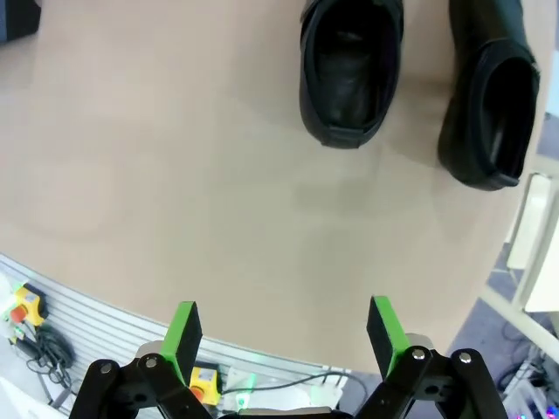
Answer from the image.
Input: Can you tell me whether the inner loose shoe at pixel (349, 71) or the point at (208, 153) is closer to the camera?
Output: inner loose shoe at pixel (349, 71)
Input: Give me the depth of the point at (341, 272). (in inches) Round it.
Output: 14
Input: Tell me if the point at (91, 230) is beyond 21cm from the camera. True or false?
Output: True.
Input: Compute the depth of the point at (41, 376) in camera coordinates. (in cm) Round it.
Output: 87
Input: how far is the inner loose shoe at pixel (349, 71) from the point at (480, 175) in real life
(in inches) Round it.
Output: 6
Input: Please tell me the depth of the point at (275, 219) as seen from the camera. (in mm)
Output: 343
